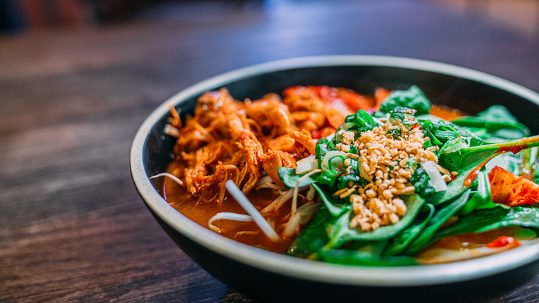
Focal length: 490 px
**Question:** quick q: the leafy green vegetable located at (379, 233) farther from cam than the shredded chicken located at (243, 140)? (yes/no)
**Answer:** No.

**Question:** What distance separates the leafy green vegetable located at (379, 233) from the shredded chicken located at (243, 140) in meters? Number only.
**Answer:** 0.098

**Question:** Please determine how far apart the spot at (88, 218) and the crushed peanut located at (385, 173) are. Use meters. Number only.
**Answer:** 0.185

